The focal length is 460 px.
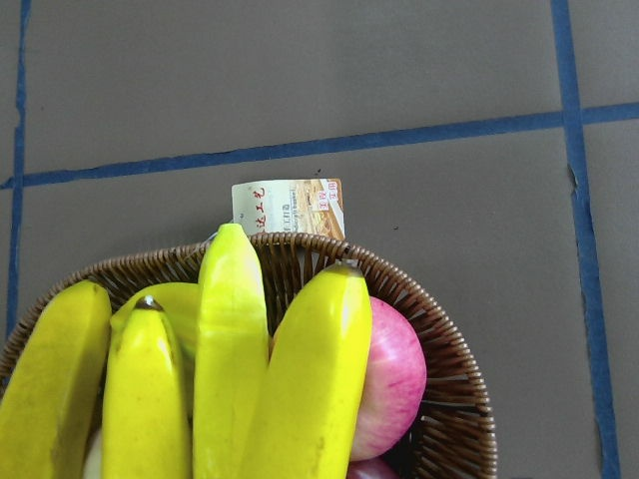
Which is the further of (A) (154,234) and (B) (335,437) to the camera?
(A) (154,234)

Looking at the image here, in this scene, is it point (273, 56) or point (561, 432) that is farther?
point (273, 56)

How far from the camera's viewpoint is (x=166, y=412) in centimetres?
20.5

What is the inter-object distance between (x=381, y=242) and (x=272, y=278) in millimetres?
74

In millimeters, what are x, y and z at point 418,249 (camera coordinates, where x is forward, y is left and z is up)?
(294, -62, -8)

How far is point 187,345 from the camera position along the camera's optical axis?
0.753 feet

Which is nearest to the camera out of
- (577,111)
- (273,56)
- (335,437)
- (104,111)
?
(335,437)

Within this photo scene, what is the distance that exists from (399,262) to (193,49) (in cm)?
21.9

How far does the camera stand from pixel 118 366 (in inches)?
8.11

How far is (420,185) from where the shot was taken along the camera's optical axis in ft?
0.976

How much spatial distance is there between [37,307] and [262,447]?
0.663 feet

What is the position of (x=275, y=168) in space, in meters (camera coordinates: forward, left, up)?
(0.320, 0.032, 0.048)

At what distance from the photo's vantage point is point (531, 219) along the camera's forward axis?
0.282 m

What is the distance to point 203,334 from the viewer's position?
0.214 m

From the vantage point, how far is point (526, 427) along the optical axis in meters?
0.271

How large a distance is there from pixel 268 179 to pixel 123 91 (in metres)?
0.139

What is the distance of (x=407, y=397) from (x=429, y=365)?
0.051 meters

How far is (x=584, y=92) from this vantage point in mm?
282

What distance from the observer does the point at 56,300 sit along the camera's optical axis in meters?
0.265

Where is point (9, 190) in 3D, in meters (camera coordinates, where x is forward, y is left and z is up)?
(0.365, 0.247, 0.038)

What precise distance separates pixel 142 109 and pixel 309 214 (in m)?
0.157

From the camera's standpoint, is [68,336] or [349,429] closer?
[349,429]

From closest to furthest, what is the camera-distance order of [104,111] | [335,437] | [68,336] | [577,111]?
[335,437]
[68,336]
[577,111]
[104,111]
